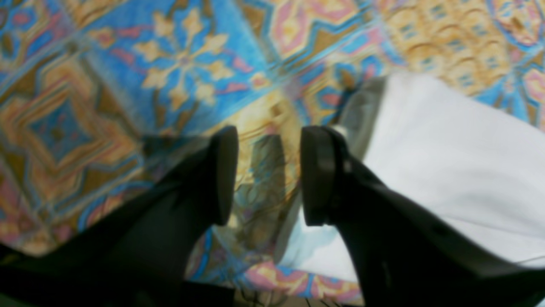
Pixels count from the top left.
**Question:** The surface at [309, 62]: less than 80 mm from camera? Reply YES or NO.
**Answer:** NO

**Question:** Camera distance of the surface at [101, 150]? (Unit: mm)
**Answer:** 151 mm

**Question:** The surface at [406, 97] and the surface at [334, 52]: which one is nearer to the camera?
**Answer:** the surface at [406, 97]

**Question:** From this vantage point, how far off is the surface at [35, 221]? (Unit: mm)
**Answer:** 152 mm

**Question:** How distant is the surface at [309, 62] from the surface at [280, 13]? (Unit: mm)
**Answer:** 37 mm

**Question:** How far apart are the surface at [107, 88] and the surface at [334, 52] in real space, point to point? (Unit: mm)
**Answer:** 153 mm

**Question:** How far does the camera sit from the surface at [280, 13]? (Unit: mm)
**Answer:** 154 mm

